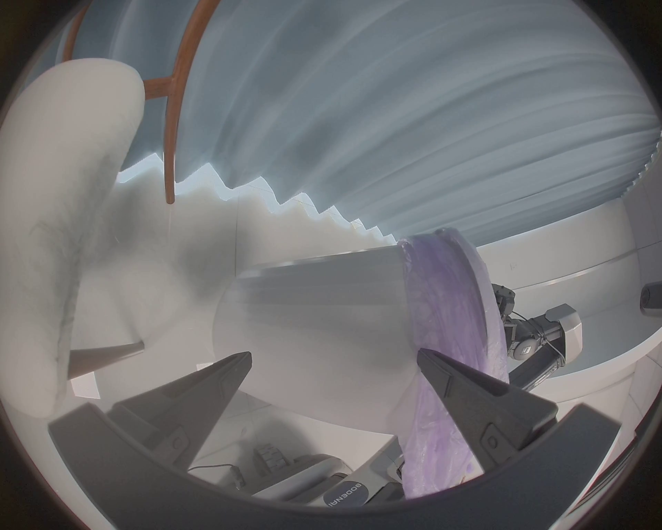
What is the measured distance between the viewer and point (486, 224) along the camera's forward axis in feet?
3.718

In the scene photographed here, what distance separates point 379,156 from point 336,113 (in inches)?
8.77

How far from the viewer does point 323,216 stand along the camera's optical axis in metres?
0.865

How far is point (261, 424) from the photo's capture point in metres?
0.427

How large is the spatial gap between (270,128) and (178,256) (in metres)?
0.414

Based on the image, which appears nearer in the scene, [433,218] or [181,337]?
[181,337]

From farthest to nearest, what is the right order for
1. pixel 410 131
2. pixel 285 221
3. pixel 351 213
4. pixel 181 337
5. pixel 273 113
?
pixel 351 213 > pixel 285 221 > pixel 410 131 > pixel 181 337 > pixel 273 113

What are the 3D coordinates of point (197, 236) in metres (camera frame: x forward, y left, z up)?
(0.451, 0.399, 0.086)

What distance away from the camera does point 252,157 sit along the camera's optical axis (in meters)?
0.420

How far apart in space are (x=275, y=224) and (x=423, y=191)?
2.214ft

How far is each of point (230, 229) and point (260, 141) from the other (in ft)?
0.955

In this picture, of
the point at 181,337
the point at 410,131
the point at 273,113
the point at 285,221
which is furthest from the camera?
the point at 285,221

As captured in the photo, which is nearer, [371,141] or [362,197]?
[371,141]

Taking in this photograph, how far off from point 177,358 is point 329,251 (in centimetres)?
70.7

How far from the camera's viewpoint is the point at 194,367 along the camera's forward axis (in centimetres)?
36.4

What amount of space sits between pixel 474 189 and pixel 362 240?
0.679 meters

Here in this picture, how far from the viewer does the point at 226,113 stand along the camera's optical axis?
1.078ft

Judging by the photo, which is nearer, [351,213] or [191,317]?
[191,317]

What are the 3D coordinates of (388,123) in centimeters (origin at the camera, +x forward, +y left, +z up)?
(34.8, -13.7, 34.2)

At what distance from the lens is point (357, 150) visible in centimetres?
54.2

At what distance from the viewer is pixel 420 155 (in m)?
0.485

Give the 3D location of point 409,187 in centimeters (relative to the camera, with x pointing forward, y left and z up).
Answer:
(68.2, -32.8, 32.7)

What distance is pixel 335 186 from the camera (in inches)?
26.84
